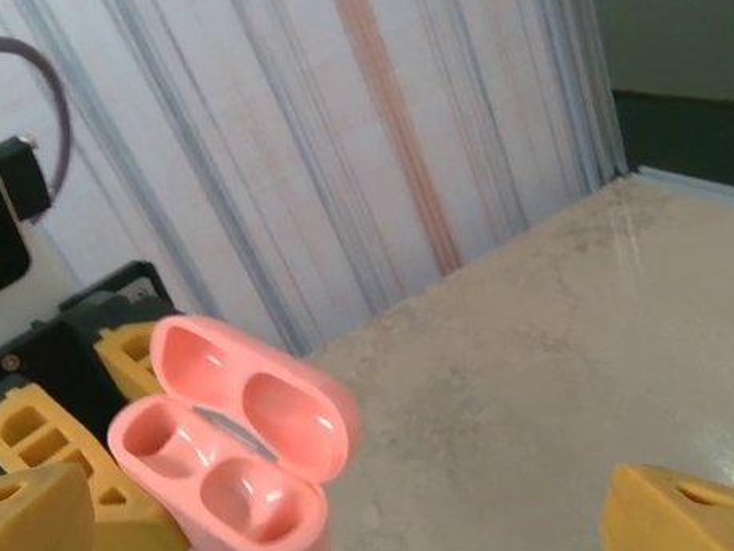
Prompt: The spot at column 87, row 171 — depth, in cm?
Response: Roughly 64.8 centimeters.

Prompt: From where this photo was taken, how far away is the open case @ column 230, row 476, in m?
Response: Close to 0.138 meters.

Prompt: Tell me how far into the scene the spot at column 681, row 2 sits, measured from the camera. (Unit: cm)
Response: About 264.7 centimeters.

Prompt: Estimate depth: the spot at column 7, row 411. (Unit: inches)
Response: The camera is 6.4 inches from the spot at column 7, row 411.

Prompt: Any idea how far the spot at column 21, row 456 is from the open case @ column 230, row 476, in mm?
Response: Approximately 57 millimeters.

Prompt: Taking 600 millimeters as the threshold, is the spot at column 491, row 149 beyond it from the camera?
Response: Yep.

